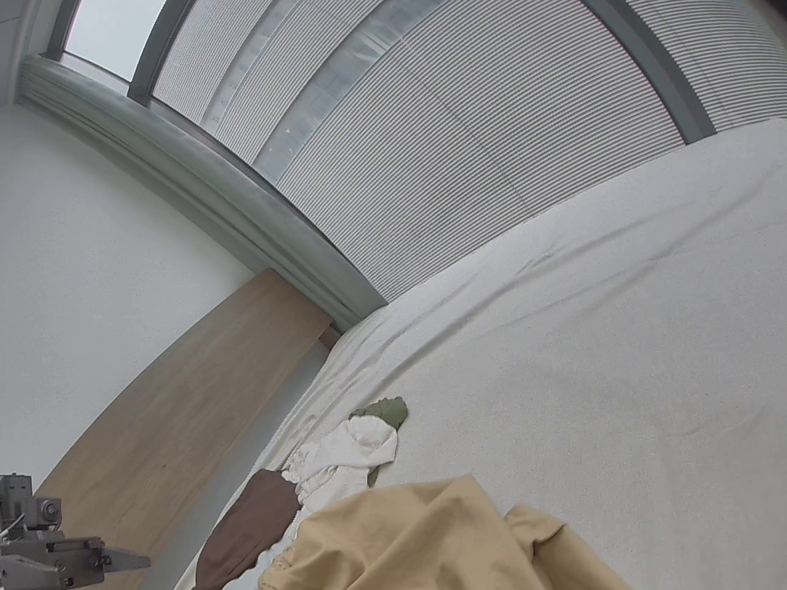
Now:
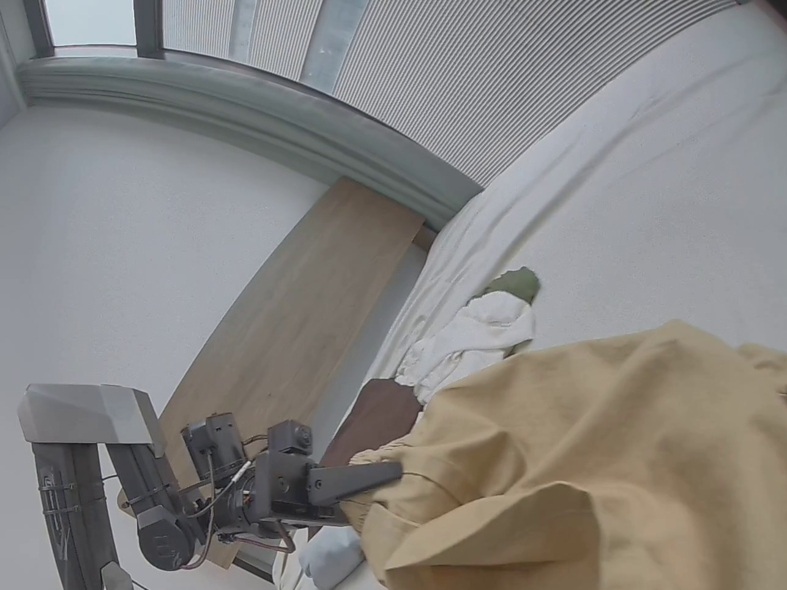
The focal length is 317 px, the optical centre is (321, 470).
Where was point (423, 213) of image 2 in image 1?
[332, 315]
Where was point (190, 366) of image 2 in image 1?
[90, 424]
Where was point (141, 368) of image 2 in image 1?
[47, 413]
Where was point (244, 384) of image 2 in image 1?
[141, 451]
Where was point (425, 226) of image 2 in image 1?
[331, 326]
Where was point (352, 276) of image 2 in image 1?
[258, 364]
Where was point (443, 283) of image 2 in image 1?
[336, 387]
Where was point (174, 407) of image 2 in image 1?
[69, 461]
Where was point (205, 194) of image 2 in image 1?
[142, 254]
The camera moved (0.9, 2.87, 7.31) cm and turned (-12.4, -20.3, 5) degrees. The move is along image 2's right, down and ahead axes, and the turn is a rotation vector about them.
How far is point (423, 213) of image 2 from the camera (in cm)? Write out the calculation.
Match in image 1: (332, 315)
Lens distortion: too large to triangulate
Depth by eye ~ 101.4 cm
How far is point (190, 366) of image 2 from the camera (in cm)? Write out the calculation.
Match in image 1: (90, 424)
Lens distortion: too large to triangulate
Depth by eye ~ 92.5 cm
